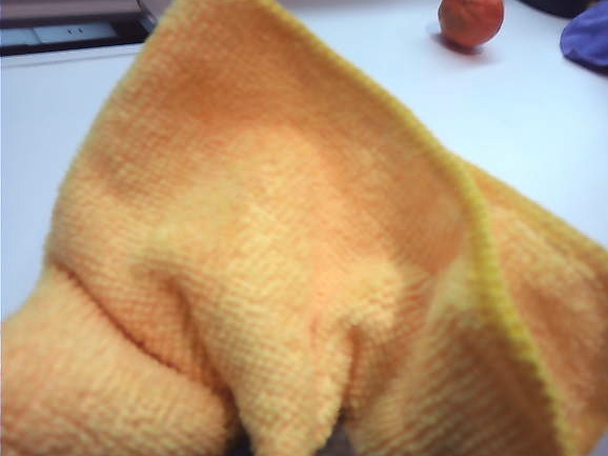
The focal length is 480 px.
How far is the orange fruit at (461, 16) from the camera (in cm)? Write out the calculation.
True size ~ 7.8 cm
Edge pixels: (438, 16), (503, 16)
Size in the image = 503 - 438 = 65 px
Distance = focal length * true size / size in the image = 480 * 7.8 / 65 = 57.6 cm
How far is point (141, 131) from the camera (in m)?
0.104
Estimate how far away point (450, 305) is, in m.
0.090
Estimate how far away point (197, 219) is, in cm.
10.3
